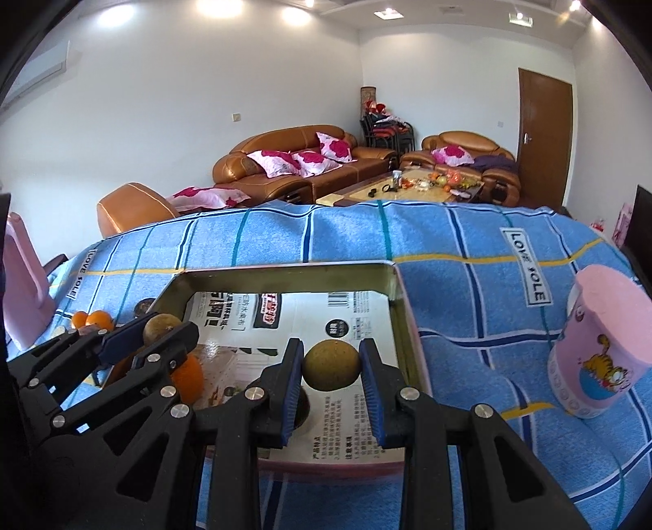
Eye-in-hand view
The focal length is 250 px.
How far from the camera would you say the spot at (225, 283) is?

8.7 inches from the camera.

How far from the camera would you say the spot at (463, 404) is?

5.1 inches from the camera.

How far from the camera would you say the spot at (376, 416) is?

2.9 inches from the camera.

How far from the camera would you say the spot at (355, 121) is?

136.7 inches from the camera.

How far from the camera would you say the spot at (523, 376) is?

5.6 inches from the camera.

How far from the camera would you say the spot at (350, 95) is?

125.1 inches from the camera.

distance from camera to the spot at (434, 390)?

Approximately 5.6 inches.

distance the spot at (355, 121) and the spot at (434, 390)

roughly 168.6 inches

